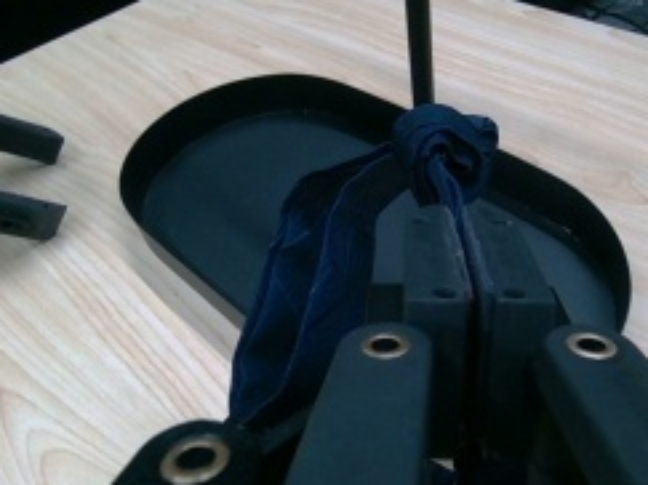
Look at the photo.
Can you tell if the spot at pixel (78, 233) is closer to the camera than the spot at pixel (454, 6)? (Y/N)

Y

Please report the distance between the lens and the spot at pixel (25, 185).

about 16.0 in

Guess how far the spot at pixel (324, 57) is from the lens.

about 18.1 in

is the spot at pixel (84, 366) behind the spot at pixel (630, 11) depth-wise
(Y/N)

N

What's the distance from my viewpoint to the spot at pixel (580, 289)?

about 10.4 in

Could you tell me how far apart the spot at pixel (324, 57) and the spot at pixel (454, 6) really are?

about 5.0 in

